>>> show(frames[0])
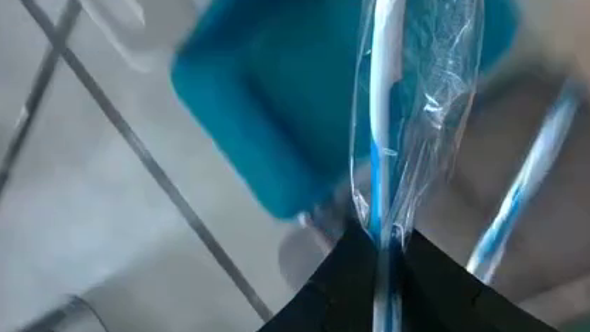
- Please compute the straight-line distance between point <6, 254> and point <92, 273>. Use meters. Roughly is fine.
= 1.0
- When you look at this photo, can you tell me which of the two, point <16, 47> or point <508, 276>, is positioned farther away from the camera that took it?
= point <16, 47>
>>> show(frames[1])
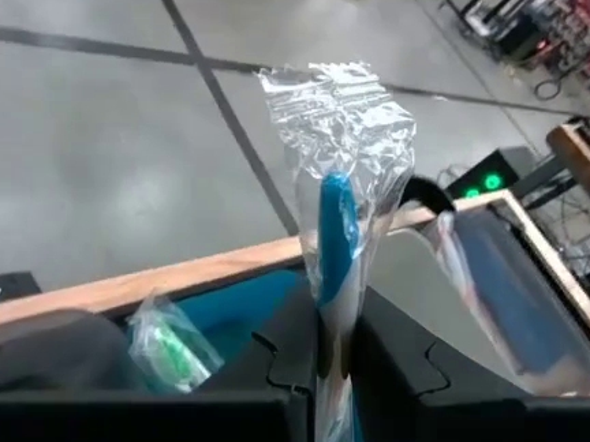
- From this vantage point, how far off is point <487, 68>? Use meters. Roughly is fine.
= 5.3
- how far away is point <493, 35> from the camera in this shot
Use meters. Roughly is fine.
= 5.5
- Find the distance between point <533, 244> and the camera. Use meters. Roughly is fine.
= 0.7
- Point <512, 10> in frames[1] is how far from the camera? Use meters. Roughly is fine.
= 5.3
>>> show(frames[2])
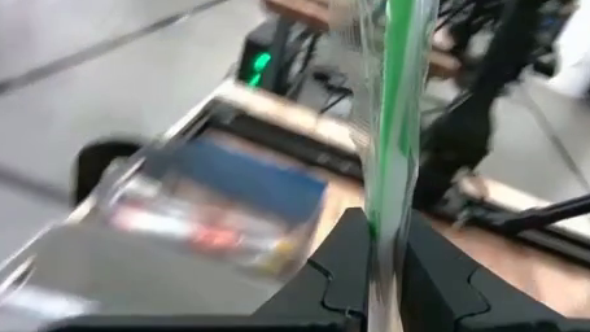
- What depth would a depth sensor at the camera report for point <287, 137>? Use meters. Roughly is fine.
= 0.7
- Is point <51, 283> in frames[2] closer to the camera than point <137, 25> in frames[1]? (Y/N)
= Y
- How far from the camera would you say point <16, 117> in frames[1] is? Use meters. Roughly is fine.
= 1.4
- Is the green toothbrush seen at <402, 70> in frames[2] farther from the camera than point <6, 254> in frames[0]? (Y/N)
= N
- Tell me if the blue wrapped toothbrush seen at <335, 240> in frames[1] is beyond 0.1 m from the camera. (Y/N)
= N
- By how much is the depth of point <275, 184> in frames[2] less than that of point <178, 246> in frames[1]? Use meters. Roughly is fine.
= 0.9
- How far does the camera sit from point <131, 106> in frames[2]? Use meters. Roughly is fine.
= 2.3
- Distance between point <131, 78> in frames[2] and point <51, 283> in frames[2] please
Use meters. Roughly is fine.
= 2.4
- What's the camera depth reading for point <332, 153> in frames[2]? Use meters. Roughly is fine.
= 0.7
